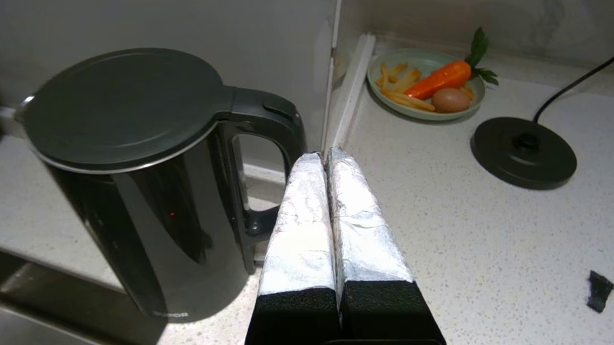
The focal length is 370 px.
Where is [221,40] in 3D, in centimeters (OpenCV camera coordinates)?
(-8.0, -12.3, 34.4)

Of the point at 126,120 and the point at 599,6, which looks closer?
the point at 126,120

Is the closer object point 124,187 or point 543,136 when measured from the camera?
point 124,187

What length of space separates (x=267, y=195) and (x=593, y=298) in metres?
0.379

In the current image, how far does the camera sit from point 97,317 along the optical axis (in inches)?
19.02

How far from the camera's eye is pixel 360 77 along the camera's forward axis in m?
0.610

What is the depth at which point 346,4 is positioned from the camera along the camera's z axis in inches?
12.75

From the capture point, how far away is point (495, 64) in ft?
2.281

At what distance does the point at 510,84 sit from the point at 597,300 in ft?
1.358

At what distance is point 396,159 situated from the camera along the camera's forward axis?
540 millimetres

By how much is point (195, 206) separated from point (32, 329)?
1.644 feet

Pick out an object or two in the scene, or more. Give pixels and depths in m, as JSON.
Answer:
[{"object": "kettle", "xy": [143, 190], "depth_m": 0.220}]

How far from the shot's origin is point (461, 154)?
21.86 inches

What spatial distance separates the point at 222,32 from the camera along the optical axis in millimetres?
337

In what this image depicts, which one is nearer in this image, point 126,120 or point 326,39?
point 126,120

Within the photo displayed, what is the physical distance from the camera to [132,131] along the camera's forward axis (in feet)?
0.710

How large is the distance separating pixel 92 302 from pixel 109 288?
88 millimetres

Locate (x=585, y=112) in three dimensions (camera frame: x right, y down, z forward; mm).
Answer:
(468, -101, 642)
